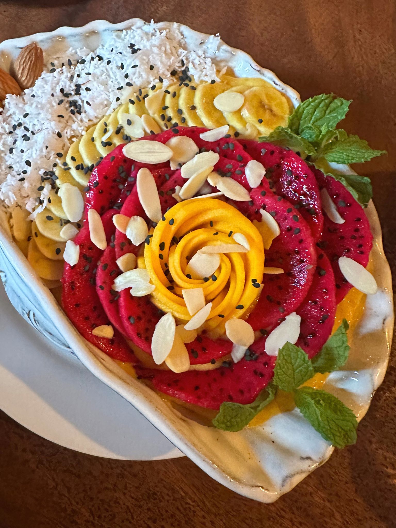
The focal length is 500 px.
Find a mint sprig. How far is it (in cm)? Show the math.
Position in the image: (304, 397)
Endpoints: (212, 421), (344, 363)
Span in pixels = sqrt((344 - 212)^2 + (421 - 363)^2) = 144 px
Real span ≈ 5.5 cm
Distance = focal length * real span / span in pixels = 500 * 5.5 / 144 = 19.1 cm
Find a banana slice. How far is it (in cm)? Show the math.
Position in the image: (265, 108)
Endpoints: (244, 94), (287, 122)
Span in pixels = sqrt((287 - 244)^2 + (122 - 94)^2) = 51 px
Real span ≈ 2.4 cm
Distance = focal length * real span / span in pixels = 500 * 2.4 / 51 = 23.5 cm
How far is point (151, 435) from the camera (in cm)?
22.2
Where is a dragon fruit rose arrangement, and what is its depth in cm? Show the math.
Position in the image: (228, 263)
Endpoints: (175, 397), (315, 96)
Span in pixels = sqrt((315 - 175)^2 + (397 - 96)^2) = 332 px
Real span ≈ 13.6 cm
Distance = focal length * real span / span in pixels = 500 * 13.6 / 332 = 20.5 cm
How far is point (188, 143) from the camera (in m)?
0.216
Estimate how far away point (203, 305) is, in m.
0.199
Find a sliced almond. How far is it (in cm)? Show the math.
Position in the image: (163, 338)
Endpoints: (157, 364), (169, 312)
Span in pixels = sqrt((169 - 157)^2 + (364 - 312)^2) = 53 px
Real span ≈ 2.1 cm
Distance = focal length * real span / span in pixels = 500 * 2.1 / 53 = 19.8 cm
